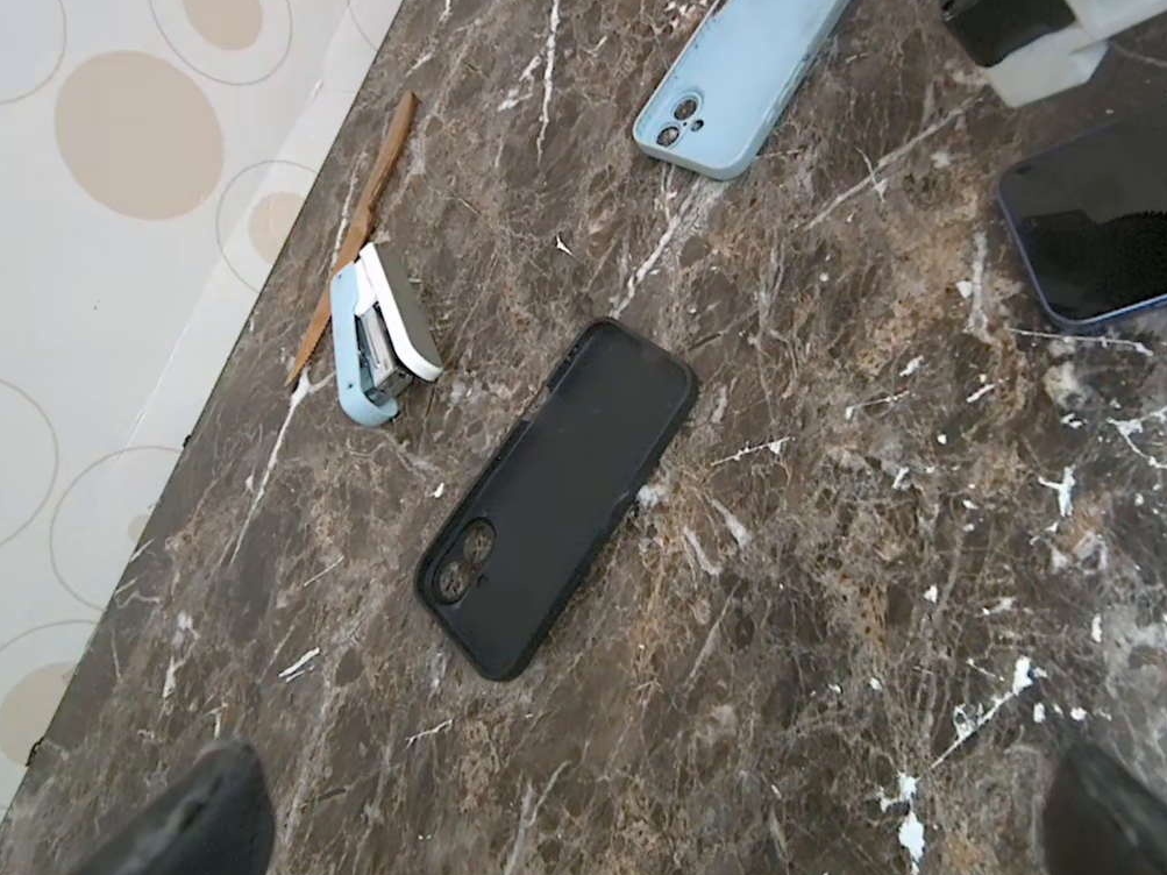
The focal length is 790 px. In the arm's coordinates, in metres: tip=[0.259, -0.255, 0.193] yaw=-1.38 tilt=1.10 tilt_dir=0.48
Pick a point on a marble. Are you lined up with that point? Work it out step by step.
Marble: pixel (927, 569)
Spot straight below the gripper: (955, 830)
Gap right in the image ≈ 0.006 m, after correcting for the viewing angle (in raw pixels, the point is left of the landing spot)
Gap up in the image ≈ 0.071 m
Image right, in the arm's axes = (cos(yaw), sin(yaw)) = (cos(-1.38), sin(-1.38)) = (0.190, -0.982)
Image up, in the arm's axes = (-sin(yaw), cos(yaw)) = (0.982, 0.190)
Move = gap right × image right + gap up × image up = 0.006 × (0.190, -0.982) + 0.071 × (0.982, 0.190) = (0.071, 0.008) m
New position = tip + move = (0.259, -0.255) + (0.071, 0.008) = (0.330, -0.247) m
Length of the move = √(0.071² + 0.008²) = 0.071 m
Lined up (within 0.02 m)? 0.071 ≥ 0.02, so no
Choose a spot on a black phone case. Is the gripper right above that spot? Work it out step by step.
Black phone case: pixel (547, 497)
Spot straight below the gripper: (955, 830)
Gap right in the image ≈ -0.152 m
Gap up in the image ≈ 0.124 m
Image right, in the arm's axes = (cos(yaw), sin(yaw)) = (cos(-1.38), sin(-1.38)) = (0.190, -0.982)
Image up, in the arm's axes = (-sin(yaw), cos(yaw)) = (0.982, 0.190)
Move = gap right × image right + gap up × image up = -0.152 × (0.190, -0.982) + 0.124 × (0.982, 0.190) = (0.093, 0.173) m
New position = tip + move = (0.259, -0.255) + (0.093, 0.173) = (0.352, -0.082) m
Length of the move = √(0.093² + 0.173²) = 0.196 m
Lined up (within 0.02 m)? 0.196 ≥ 0.02, so no
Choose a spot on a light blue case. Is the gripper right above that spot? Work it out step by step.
Light blue case: pixel (725, 90)
Spot straight below the gripper: (955, 830)
Gap right in the image ≈ -0.051 m
Gap up in the image ≈ 0.313 m
Image right, in the arm's axes = (cos(yaw), sin(yaw)) = (cos(-1.38), sin(-1.38)) = (0.190, -0.982)
Image up, in the arm's axes = (-sin(yaw), cos(yaw)) = (0.982, 0.190)
Move = gap right × image right + gap up × image up = -0.051 × (0.190, -0.982) + 0.313 × (0.982, 0.190) = (0.298, 0.110) m
New position = tip + move = (0.259, -0.255) + (0.298, 0.110) = (0.557, -0.145) m
Length of the move = √(0.298² + 0.110²) = 0.318 m
Lined up (within 0.02 m)? 0.318 ≥ 0.02, so no
